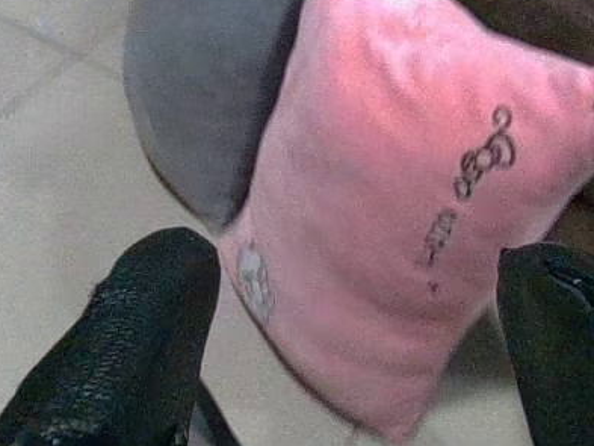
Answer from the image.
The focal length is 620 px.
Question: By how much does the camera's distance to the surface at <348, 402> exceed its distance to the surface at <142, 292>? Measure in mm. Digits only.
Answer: 534

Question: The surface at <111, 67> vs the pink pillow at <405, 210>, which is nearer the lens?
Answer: pink pillow at <405, 210>

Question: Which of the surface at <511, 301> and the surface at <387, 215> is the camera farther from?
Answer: surface at <387, 215>

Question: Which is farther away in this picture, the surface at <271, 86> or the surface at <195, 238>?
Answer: surface at <271, 86>

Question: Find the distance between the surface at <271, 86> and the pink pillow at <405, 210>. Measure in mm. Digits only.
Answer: 202

